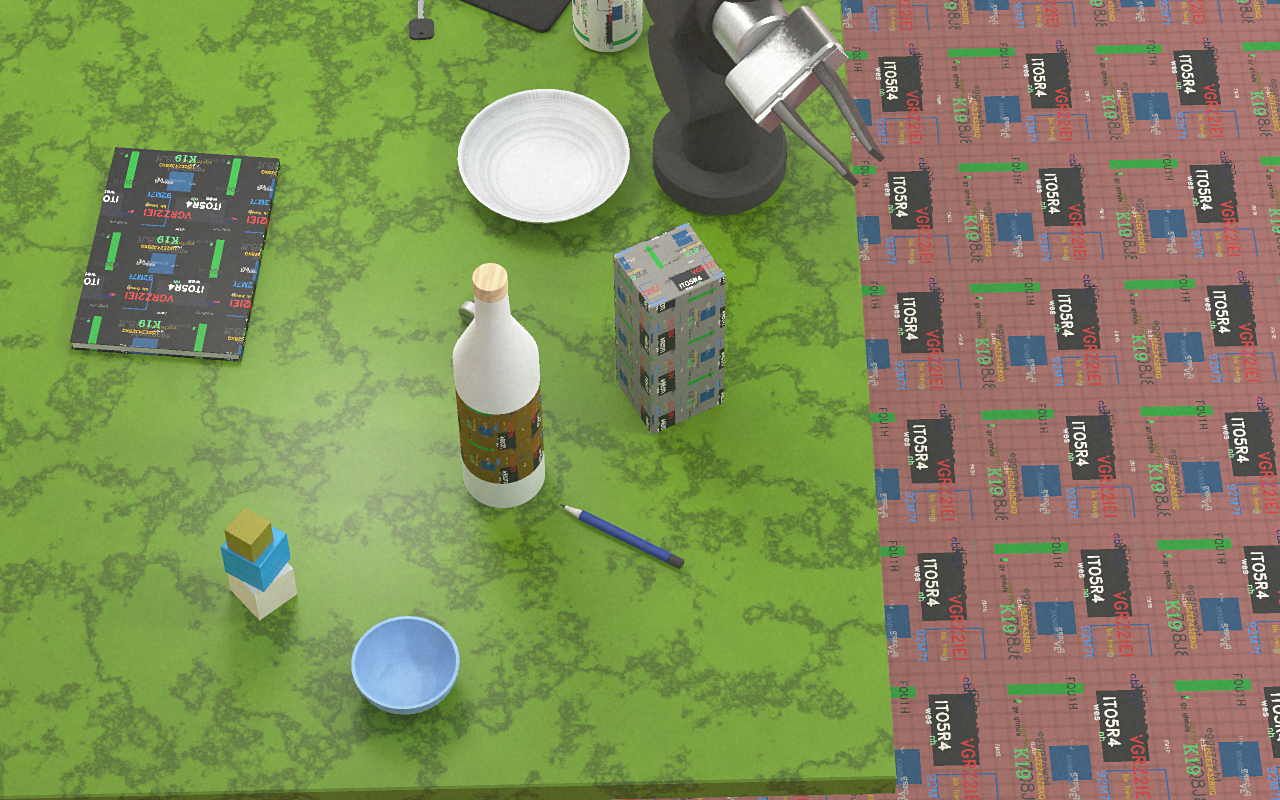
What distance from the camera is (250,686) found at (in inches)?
123.54

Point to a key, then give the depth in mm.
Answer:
(421, 25), 3581 mm

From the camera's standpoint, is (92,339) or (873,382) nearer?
(92,339)

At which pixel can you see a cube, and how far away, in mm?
[249, 535], 3094 mm

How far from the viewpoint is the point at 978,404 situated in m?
4.310

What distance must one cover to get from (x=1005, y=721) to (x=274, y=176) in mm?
1142

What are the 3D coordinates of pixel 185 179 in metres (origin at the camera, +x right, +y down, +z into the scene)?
(-0.445, -0.216, 3.457)

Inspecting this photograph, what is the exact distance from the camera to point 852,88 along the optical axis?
4602mm

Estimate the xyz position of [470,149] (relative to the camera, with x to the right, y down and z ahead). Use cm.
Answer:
(-16.6, -24.6, 346.1)

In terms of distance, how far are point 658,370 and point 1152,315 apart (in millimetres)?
1329

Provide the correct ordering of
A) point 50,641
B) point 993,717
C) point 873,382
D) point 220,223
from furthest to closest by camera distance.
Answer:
point 873,382 > point 993,717 > point 220,223 > point 50,641

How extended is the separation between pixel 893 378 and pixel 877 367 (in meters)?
0.025

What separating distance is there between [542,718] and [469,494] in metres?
0.249

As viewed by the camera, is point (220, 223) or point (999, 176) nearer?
point (220, 223)

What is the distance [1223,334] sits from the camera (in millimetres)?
4367

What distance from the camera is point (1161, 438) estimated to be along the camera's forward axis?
4.278 meters

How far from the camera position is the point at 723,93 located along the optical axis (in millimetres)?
3307

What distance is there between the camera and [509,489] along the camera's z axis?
126.84 inches

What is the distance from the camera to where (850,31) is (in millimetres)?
4659
